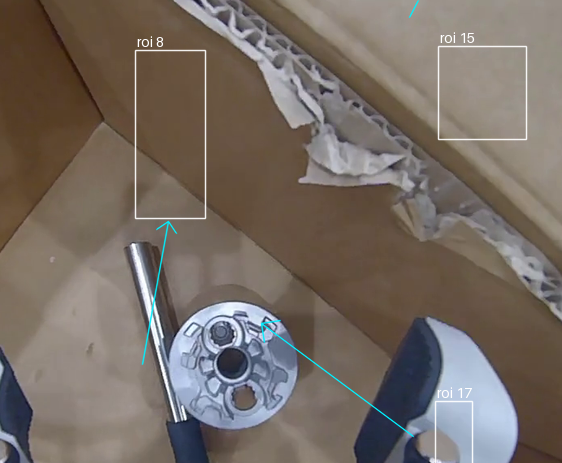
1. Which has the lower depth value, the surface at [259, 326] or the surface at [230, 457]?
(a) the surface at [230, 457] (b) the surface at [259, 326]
b
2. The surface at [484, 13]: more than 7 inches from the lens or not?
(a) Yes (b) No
b
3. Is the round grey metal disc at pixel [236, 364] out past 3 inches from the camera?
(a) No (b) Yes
b
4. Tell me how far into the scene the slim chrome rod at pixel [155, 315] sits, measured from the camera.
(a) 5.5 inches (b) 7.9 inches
b
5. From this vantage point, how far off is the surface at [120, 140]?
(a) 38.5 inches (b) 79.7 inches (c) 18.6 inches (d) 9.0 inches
d
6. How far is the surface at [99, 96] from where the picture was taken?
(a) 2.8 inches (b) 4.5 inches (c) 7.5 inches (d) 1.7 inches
c
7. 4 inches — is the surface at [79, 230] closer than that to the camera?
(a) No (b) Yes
a
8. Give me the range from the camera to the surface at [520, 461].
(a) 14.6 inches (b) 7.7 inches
b
